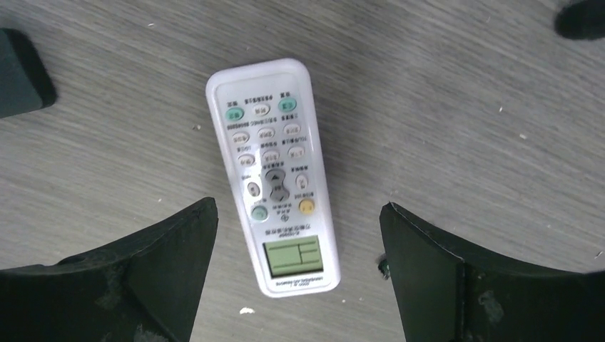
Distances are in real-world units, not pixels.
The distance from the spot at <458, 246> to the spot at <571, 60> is 13.7 centimetres.
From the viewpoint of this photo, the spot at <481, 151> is 17.3 centimetres away.
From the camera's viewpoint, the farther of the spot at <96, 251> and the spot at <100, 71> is the spot at <100, 71>.
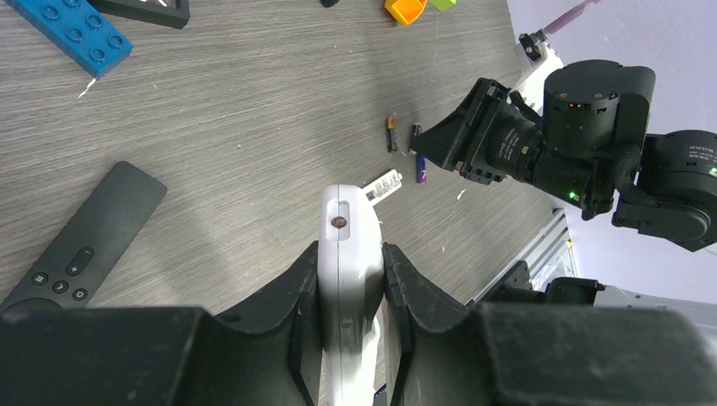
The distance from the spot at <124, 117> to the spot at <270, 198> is 13.2 centimetres.
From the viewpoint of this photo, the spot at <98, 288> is 24.5 centimetres away.
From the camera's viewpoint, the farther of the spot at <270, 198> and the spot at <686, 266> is the spot at <686, 266>.
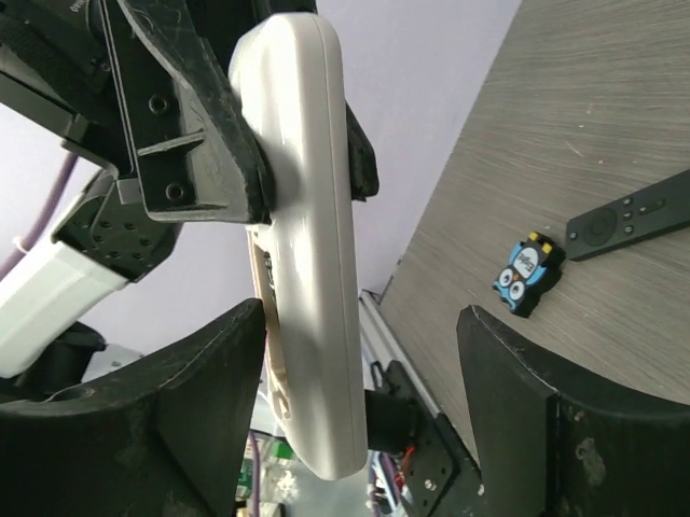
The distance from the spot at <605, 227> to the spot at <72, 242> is 37.5 centimetres.
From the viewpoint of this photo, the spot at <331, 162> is 11.3 centimetres away.
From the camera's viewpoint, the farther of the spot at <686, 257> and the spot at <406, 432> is the spot at <406, 432>.
